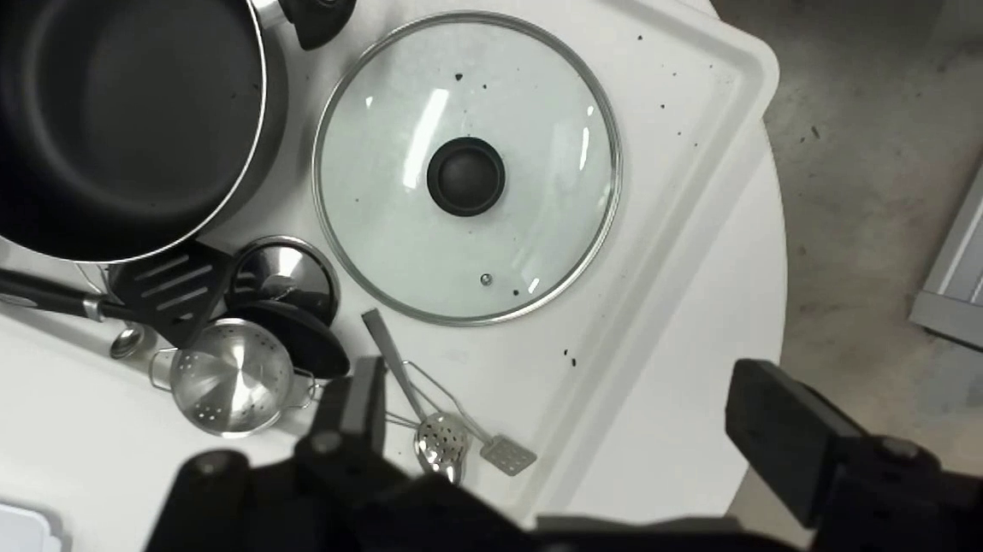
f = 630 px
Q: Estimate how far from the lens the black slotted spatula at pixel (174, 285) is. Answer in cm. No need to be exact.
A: Estimated at 50 centimeters.
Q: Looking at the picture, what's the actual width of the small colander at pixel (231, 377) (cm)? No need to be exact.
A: Looks like 10 centimeters.
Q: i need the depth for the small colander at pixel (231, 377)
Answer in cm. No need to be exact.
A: Estimated at 50 centimeters.
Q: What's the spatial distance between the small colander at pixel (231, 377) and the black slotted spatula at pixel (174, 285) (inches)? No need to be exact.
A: It comes to 3 inches.
